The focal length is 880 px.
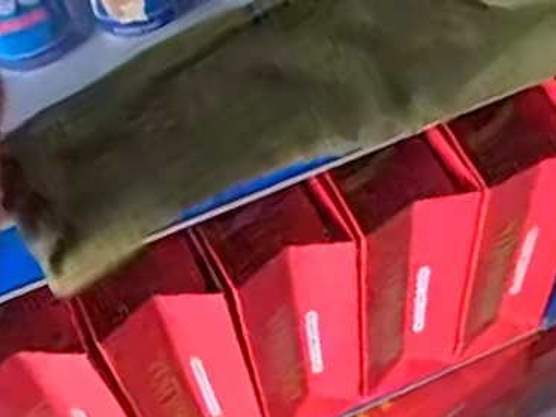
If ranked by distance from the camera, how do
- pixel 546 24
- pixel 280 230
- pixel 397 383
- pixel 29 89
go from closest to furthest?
pixel 546 24, pixel 29 89, pixel 280 230, pixel 397 383

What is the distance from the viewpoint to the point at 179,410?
1.972 feet

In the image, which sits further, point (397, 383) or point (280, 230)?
point (397, 383)

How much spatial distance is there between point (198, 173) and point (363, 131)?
7.6 centimetres

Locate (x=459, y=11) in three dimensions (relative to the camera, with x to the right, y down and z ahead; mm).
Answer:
(80, -87, 389)

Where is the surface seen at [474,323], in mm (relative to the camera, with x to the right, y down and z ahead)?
(152, 89, 672)

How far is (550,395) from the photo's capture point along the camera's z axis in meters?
1.122

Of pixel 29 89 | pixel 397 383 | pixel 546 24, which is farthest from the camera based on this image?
pixel 397 383

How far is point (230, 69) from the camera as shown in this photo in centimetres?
39.4

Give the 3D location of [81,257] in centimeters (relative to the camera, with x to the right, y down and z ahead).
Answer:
(-8.4, 2.1, 38.0)

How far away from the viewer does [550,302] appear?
2.301 feet

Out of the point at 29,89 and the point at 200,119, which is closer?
the point at 200,119

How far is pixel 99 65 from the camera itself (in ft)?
1.543

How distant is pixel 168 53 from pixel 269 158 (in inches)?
2.49

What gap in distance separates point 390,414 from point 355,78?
46.1 cm

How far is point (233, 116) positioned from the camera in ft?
1.300

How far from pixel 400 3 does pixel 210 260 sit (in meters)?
0.183

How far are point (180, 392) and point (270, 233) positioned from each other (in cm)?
14.0

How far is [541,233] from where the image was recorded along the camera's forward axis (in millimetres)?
597

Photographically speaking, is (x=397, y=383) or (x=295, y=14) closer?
(x=295, y=14)

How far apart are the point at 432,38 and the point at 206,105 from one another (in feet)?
0.345

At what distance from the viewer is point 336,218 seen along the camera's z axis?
0.523 metres

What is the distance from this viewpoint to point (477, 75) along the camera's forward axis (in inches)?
15.27
